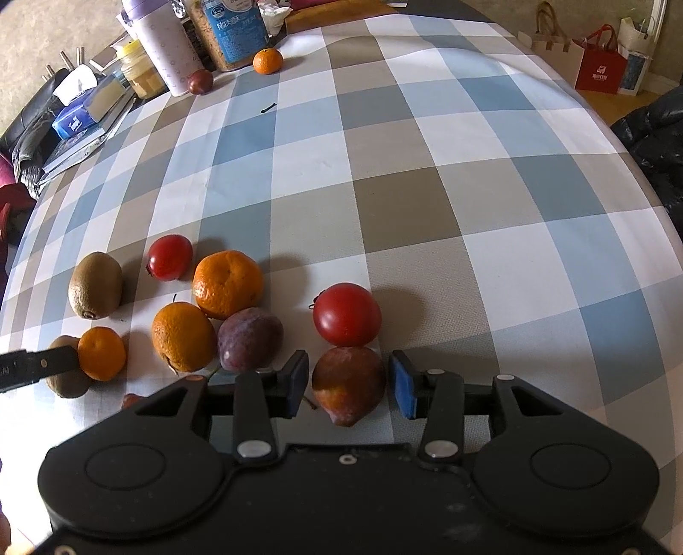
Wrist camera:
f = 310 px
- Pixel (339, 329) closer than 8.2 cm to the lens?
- No.
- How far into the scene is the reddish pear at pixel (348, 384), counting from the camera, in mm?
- That's 136 mm.
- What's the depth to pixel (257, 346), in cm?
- Roughly 15.9 cm from the viewpoint.
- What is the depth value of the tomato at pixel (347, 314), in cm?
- The depth is 15.4 cm.
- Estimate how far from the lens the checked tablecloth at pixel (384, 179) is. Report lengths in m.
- About 0.223 m.
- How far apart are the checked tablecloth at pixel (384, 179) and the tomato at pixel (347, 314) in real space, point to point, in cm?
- I get 11.6 cm.
